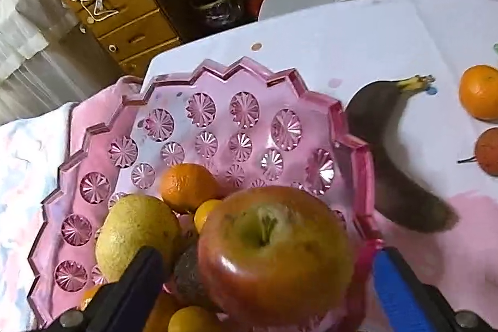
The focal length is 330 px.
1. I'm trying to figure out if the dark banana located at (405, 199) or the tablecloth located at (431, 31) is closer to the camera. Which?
the dark banana
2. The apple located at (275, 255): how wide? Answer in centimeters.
6.7 centimeters
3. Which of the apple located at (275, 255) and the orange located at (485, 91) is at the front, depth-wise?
the apple
